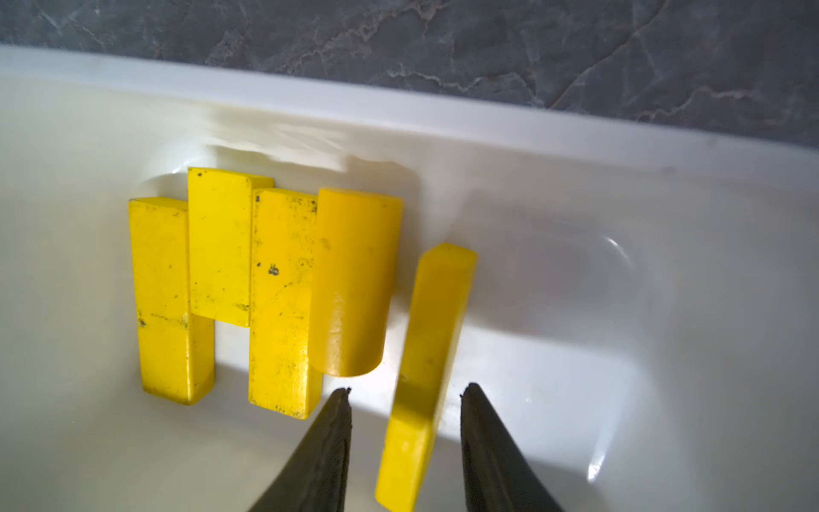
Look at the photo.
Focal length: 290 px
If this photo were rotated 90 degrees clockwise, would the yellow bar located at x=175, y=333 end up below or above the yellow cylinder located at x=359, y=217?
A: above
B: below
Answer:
A: above
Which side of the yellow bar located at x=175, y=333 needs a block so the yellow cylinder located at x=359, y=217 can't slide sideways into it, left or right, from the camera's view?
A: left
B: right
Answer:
B: right
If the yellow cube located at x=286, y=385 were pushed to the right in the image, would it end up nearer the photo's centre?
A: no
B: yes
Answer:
B: yes
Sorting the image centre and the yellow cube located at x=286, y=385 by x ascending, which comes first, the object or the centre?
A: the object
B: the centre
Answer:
A: the object
